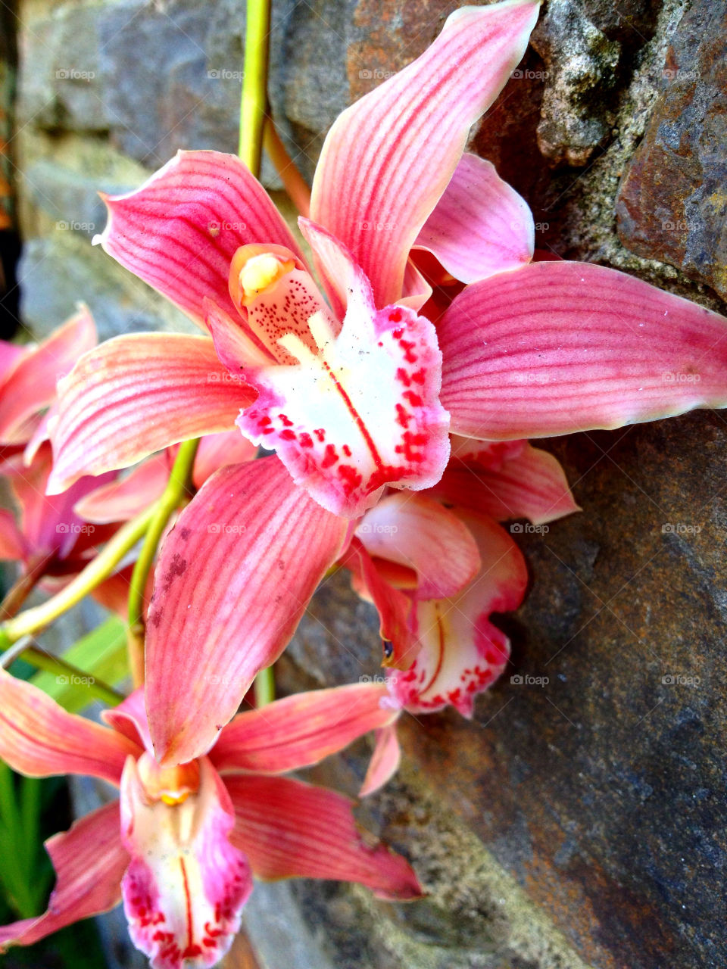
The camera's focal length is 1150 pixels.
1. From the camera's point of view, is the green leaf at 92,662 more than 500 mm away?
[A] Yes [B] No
B
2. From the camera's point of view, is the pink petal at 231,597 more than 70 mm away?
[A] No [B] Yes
B
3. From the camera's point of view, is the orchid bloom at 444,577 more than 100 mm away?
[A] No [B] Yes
B
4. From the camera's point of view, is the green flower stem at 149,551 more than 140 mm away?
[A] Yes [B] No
A
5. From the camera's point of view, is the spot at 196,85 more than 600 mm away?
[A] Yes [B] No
B
